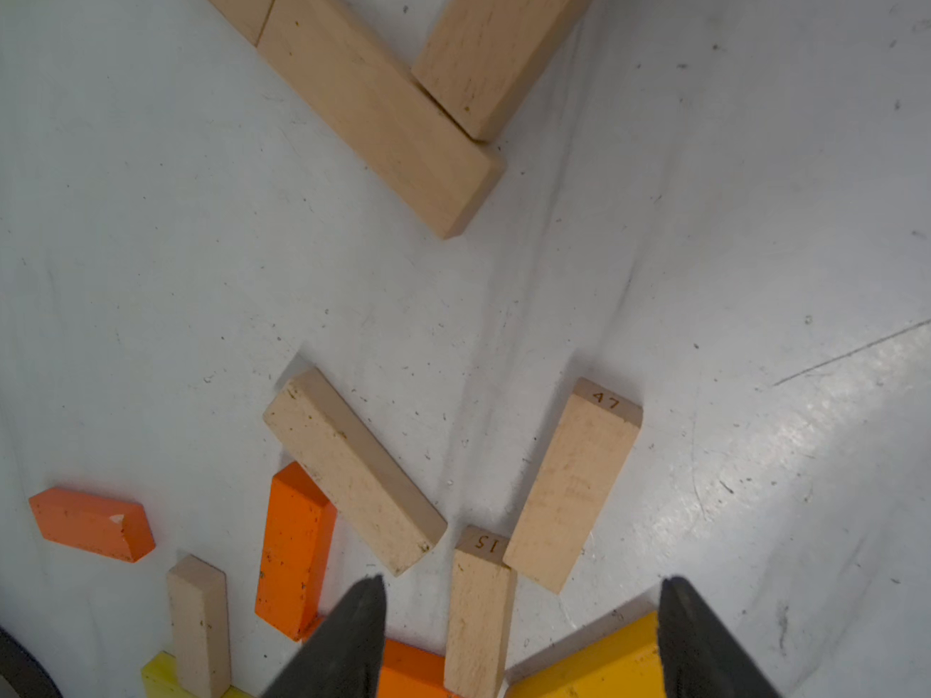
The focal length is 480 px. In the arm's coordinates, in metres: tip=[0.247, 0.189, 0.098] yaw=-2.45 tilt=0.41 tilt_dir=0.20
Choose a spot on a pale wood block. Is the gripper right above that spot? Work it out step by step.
Pale wood block: pixel (599, 421)
Where the gripper would land: (601, 439)
Offset right in the image ≈ -0.001 m
Offset up in the image ≈ 0.006 m
Image right, in the arm's axes = (cos(yaw), sin(yaw)) = (cos(-2.45), sin(-2.45)) = (-0.770, -0.638)
Image up, in the arm's axes = (-sin(yaw), cos(yaw)) = (0.638, -0.770)
Move = offset right · image right + offset up · image up = -0.001 · (-0.770, -0.638) + 0.006 · (0.638, -0.770) = (0.005, -0.004) m
New position = tip + move = (0.247, 0.189) + (0.005, -0.004) = (0.252, 0.185) m
Length of the move = √(0.005² + (-0.004)²) = 0.006 m
Lined up (within 0.02 m)? 0.006 < 0.02, so yes
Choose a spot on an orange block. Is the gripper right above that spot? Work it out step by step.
Orange block: pixel (87, 522)
Where the gripper would land: (601, 439)
Offset right in the image ≈ -0.306 m
Offset up in the image ≈ -0.106 m
Image right, in the arm's axes = (cos(yaw), sin(yaw)) = (cos(-2.45), sin(-2.45)) = (-0.770, -0.638)
Image up, in the arm's axes = (-sin(yaw), cos(yaw)) = (0.638, -0.770)
Move = offset right · image right + offset up · image up = -0.306 · (-0.770, -0.638) + (-0.106) · (0.638, -0.770) = (0.168, 0.277) m
New position = tip + move = (0.247, 0.189) + (0.168, 0.277) = (0.415, 0.466) m
Length of the move = √(0.168² + 0.277²) = 0.324 m
Lined up (within 0.02 m)? 0.324 ≥ 0.02, so no
